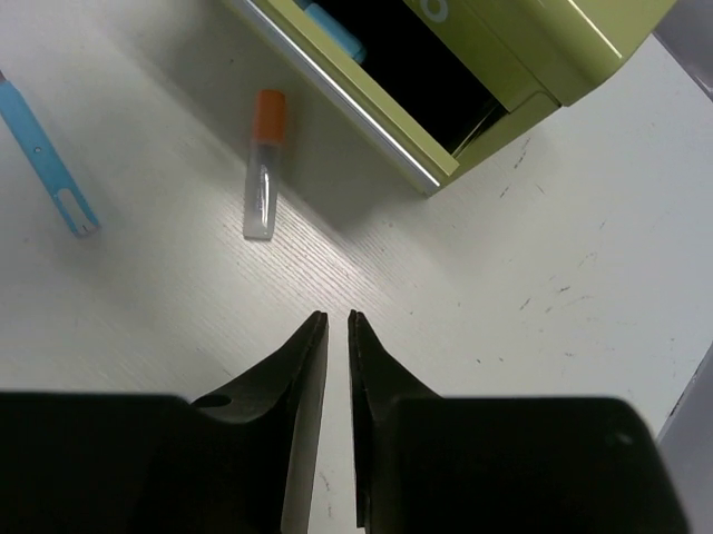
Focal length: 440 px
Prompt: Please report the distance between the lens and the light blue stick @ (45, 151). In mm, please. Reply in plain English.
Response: In this image, the depth of the light blue stick @ (45, 151) is roughly 310 mm.

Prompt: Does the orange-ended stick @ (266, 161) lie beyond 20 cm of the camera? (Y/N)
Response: Y

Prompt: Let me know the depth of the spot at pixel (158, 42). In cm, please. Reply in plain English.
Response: The spot at pixel (158, 42) has a depth from the camera of 34.4 cm.

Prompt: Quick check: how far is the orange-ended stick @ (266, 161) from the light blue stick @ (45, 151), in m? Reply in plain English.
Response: The estimated distance from the light blue stick @ (45, 151) to the orange-ended stick @ (266, 161) is 0.157 m.

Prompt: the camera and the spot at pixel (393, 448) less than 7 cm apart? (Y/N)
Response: Y

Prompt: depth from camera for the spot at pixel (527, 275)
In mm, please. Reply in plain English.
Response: The depth of the spot at pixel (527, 275) is 398 mm.

